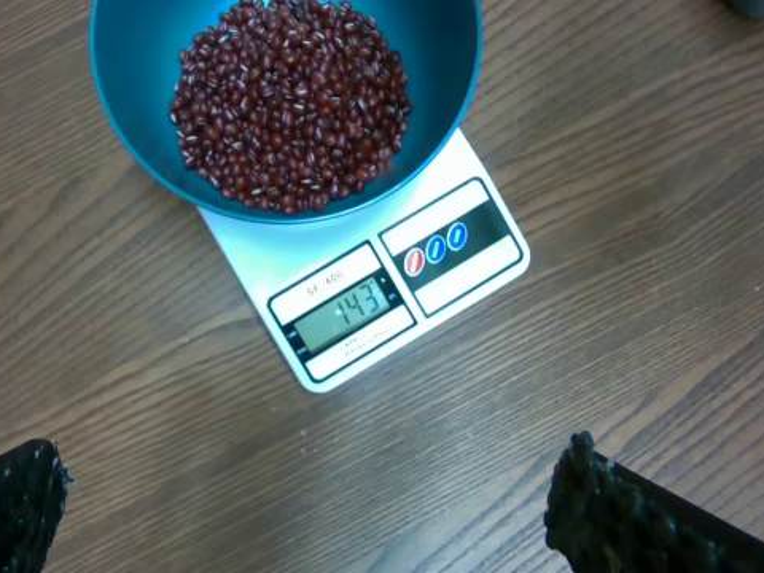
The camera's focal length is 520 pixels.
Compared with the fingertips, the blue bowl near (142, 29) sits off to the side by 8.3 cm left.
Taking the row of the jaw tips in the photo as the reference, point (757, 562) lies below it.
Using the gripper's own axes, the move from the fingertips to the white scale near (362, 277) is 2.6 cm right, 5.1 cm down and 19.4 cm forward.
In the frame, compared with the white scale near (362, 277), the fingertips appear lower.
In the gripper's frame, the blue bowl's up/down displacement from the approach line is 7.5 cm up.
